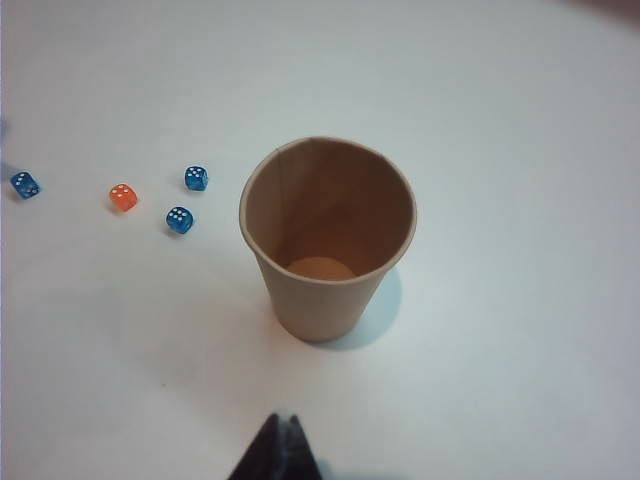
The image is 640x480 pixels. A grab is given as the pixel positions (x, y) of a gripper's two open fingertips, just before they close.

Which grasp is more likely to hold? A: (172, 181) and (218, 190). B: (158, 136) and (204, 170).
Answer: A

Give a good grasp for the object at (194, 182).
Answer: [[169, 188], [222, 176]]

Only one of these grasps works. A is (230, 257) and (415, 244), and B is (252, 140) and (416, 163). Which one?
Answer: A

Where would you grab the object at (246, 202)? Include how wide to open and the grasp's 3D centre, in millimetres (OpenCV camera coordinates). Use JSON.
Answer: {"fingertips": [[230, 226], [419, 247]], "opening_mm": 90, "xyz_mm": [0, -1, 215]}

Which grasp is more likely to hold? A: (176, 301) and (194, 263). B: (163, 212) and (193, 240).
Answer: B

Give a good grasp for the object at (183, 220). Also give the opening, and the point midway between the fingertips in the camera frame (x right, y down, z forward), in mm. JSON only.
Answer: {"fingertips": [[171, 245], [189, 203]], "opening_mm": 33, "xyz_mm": [-93, -10, 291]}

